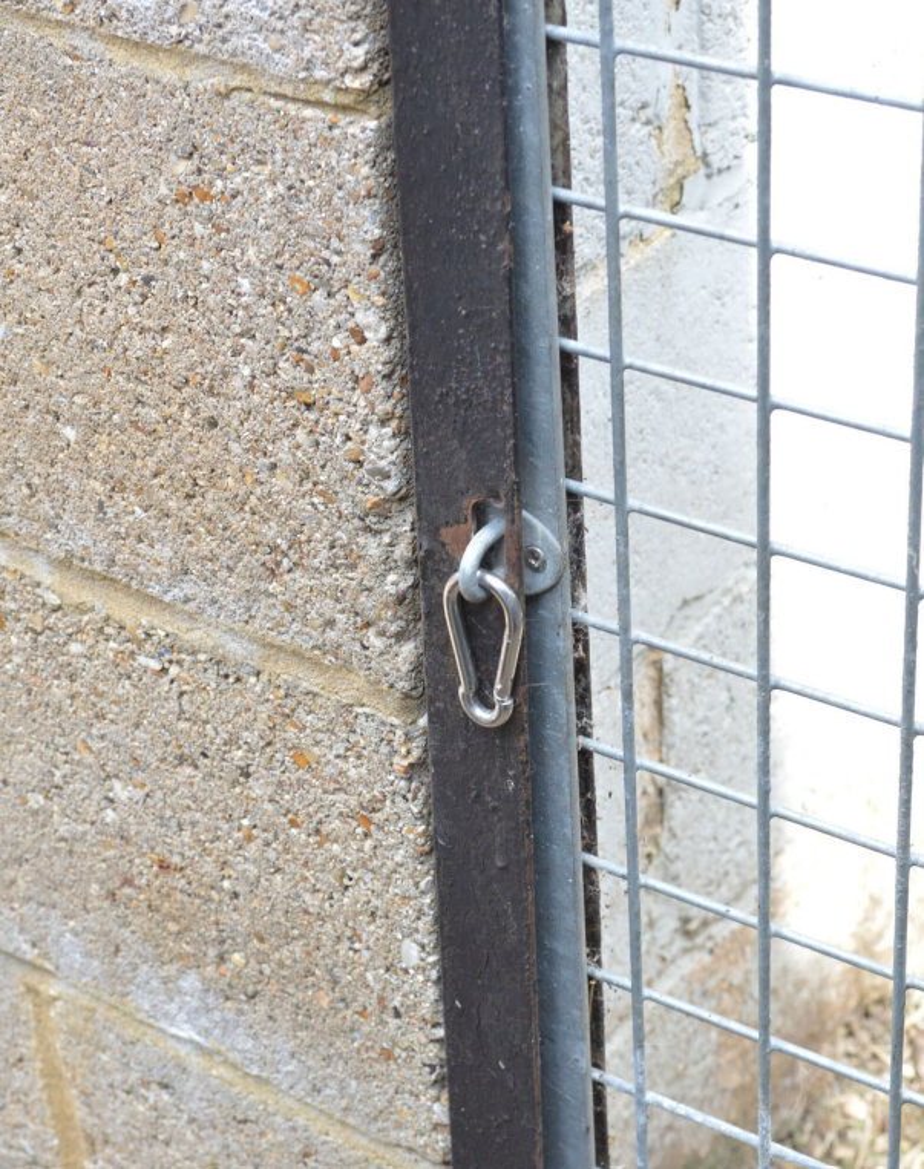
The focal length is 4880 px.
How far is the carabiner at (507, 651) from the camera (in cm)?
168.1
